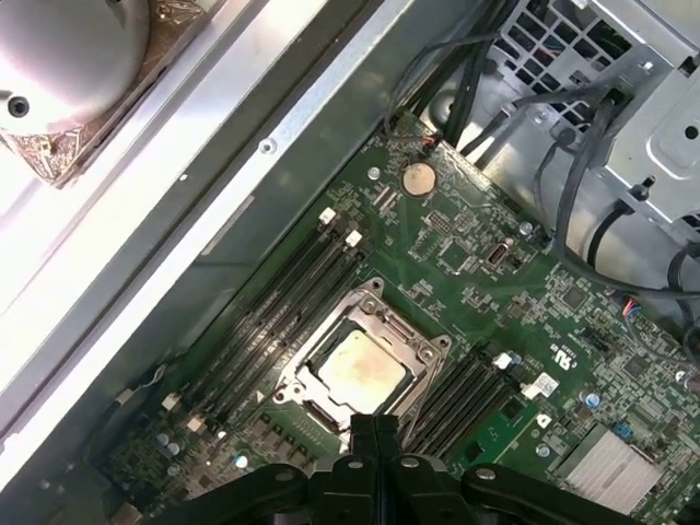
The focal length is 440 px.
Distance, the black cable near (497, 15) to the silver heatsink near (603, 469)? 280mm
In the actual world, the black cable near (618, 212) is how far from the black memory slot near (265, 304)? 231mm
